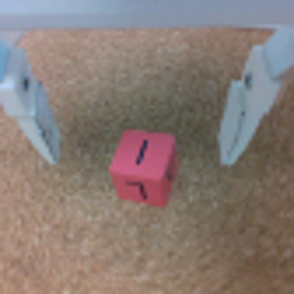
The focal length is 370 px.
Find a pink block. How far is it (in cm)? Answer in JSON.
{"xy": [141, 166], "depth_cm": 22.6}
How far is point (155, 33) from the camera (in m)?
0.363
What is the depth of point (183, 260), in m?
0.225
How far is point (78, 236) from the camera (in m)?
0.242
